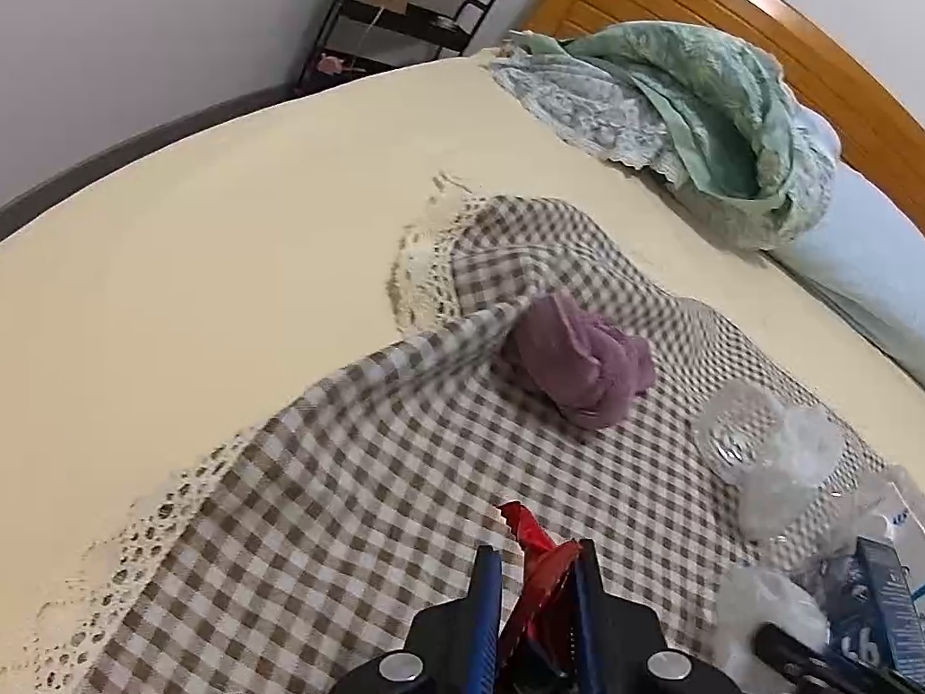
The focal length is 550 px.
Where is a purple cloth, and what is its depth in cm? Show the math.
Pixel: (585, 367)
Opposite edges: (527, 310), (631, 400)
Size in the image = sqrt((631 - 527)**2 + (400 - 310)**2) = 138 px
Real size ~ 7.4 cm
Distance = focal length * real size / size in the image = 550 * 7.4 / 138 = 29.5 cm
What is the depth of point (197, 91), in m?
0.921
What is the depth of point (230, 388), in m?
0.221
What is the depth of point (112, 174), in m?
0.254
